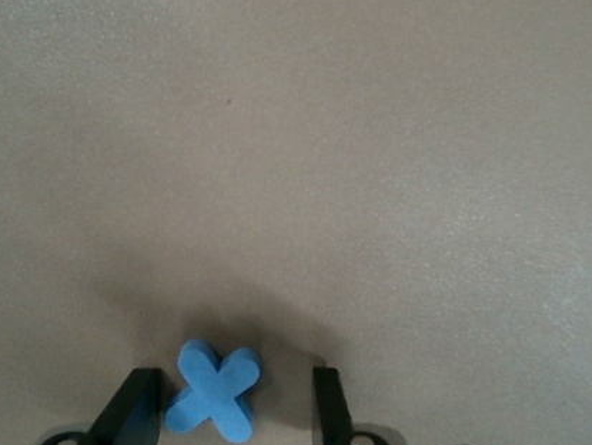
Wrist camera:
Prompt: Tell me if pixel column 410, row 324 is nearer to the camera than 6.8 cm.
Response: no

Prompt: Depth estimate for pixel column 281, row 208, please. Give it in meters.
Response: Looks like 0.15 m.

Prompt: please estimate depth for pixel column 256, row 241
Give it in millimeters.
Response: The camera is 151 mm from pixel column 256, row 241.

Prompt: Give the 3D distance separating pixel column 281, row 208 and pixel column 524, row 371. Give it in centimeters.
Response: Best guess: 8 cm.

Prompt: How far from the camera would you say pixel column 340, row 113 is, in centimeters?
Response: Depth: 15 cm.

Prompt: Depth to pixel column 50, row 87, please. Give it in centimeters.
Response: The depth is 14 cm.

